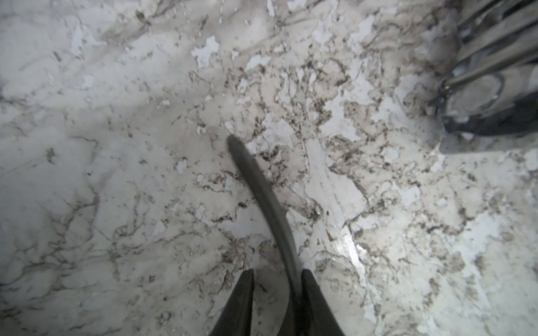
lateral offset of the buckle at <480, 93> from the gripper fingers?
A) left 8.0 centimetres
B) right 8.0 centimetres
B) right 8.0 centimetres
Say whether I should move up or down, in my camera's view, to point at the buckle at <480, 93>.
A) down
B) up
B) up
Along the approach axis only, how far from the fingertips to the buckle at <480, 93>? Measure in cm.
1.5 centimetres
